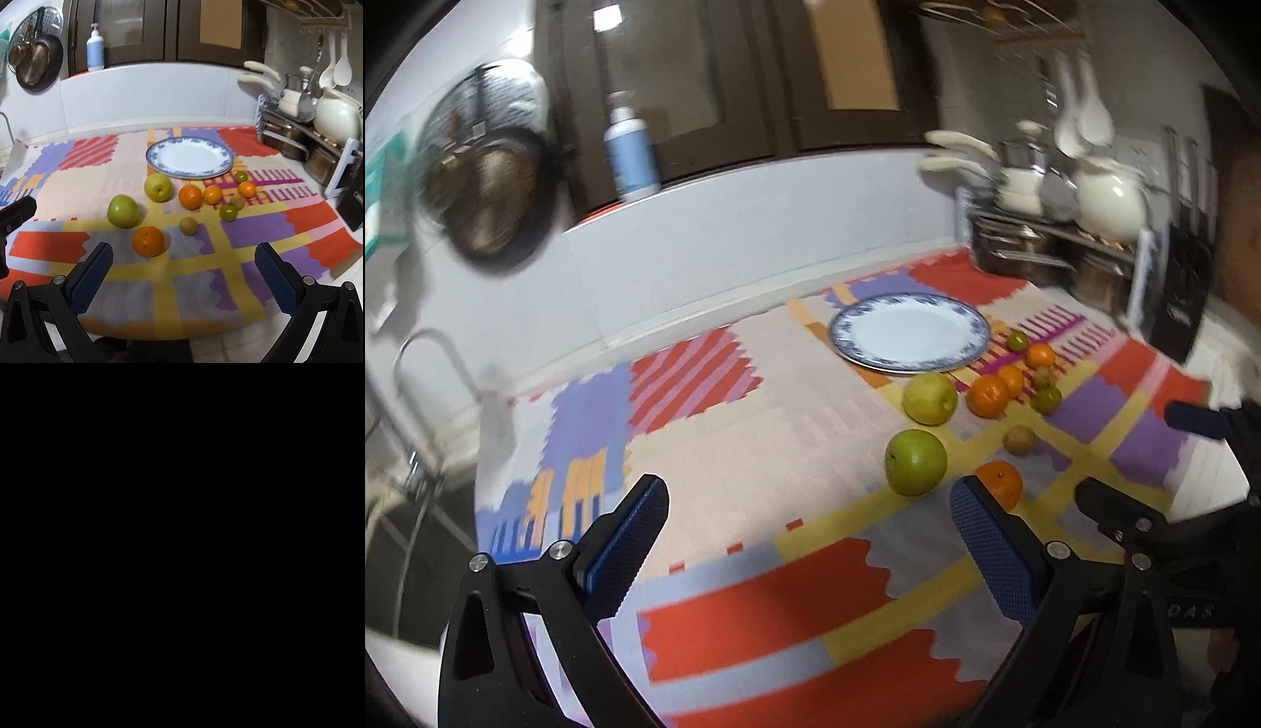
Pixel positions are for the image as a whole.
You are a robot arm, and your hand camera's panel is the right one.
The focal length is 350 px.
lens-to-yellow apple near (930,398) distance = 11.3 inches
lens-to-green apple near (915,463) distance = 9.1 inches
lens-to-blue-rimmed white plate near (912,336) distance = 17.3 inches
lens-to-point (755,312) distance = 21.9 inches
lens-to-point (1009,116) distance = 19.4 inches
